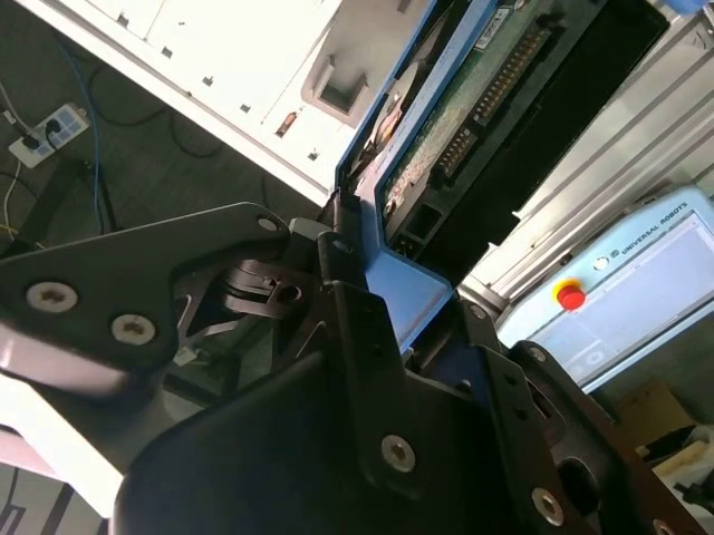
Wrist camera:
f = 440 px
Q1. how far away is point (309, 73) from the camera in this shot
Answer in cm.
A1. 40.0 centimeters

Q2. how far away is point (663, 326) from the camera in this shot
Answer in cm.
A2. 57.9 centimeters

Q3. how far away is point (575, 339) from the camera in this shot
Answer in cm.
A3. 58.1 centimeters

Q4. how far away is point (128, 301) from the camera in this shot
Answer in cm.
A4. 7.4 centimeters

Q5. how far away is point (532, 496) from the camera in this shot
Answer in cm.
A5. 7.2 centimeters

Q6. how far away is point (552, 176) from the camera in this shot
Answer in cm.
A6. 48.3 centimeters

